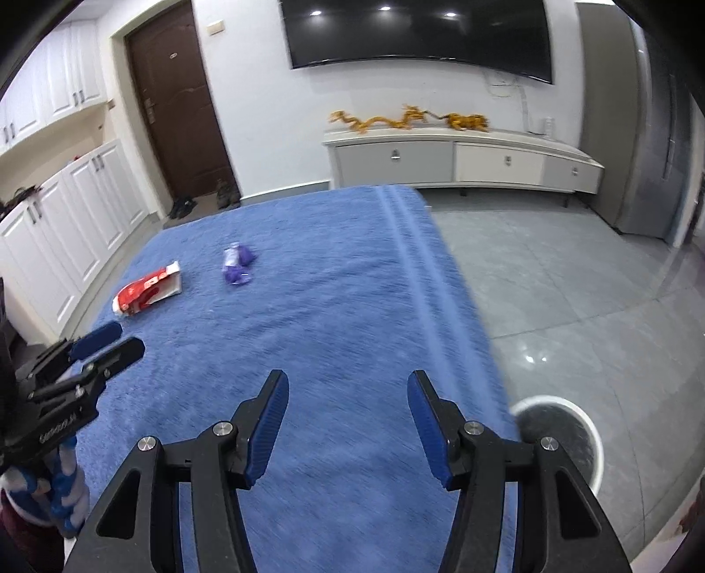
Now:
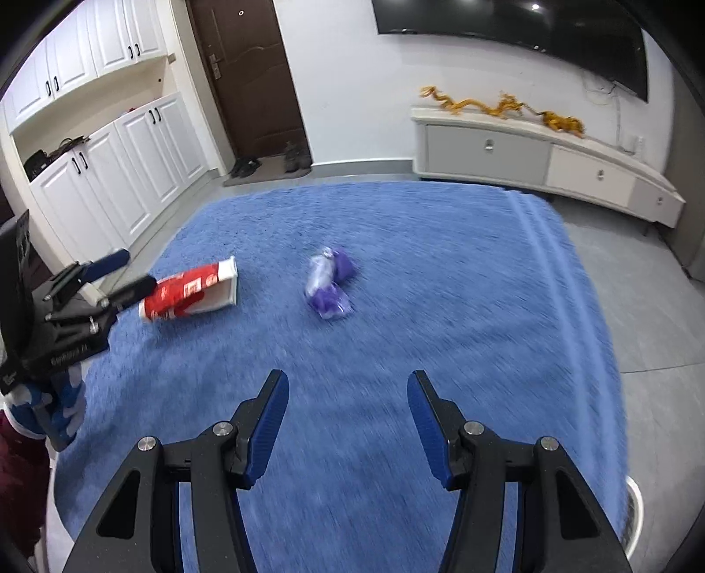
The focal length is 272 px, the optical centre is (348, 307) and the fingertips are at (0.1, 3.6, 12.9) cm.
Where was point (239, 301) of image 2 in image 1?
[182, 290]
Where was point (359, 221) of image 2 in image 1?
[261, 228]
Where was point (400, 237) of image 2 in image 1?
[287, 233]
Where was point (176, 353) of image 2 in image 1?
[141, 333]
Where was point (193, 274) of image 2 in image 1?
[150, 276]
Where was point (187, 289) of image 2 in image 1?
[146, 284]
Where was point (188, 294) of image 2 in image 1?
[148, 287]
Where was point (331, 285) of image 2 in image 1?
[237, 265]
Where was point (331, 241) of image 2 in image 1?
[241, 244]
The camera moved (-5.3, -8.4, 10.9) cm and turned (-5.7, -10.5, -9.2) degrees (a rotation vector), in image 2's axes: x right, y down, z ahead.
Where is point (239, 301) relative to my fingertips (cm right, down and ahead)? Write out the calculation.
Same point in image 1: (182, 290)
Lens distortion: too large to triangulate
Estimated depth ~ 25.5 cm
Right of the camera ~ -10.9 cm
Down from the camera ~ -0.5 cm
Offset = (right, down, depth) - fingertips = (-10.9, -0.5, 25.5) - (0.1, 3.6, 12.9) = (-11.0, -4.1, 12.6) cm
Between the fingers? no
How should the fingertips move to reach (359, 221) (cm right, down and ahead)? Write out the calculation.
Same point in image 1: (261, 228)
Lens distortion: too large to triangulate
Estimated depth ~ 30.3 cm
Right of the camera ~ 1.3 cm
Down from the camera ~ -9.8 cm
Offset = (right, down, depth) - fingertips = (1.3, -9.8, 30.3) - (0.1, 3.6, 12.9) = (1.2, -13.4, 17.4) cm
Between the fingers? no
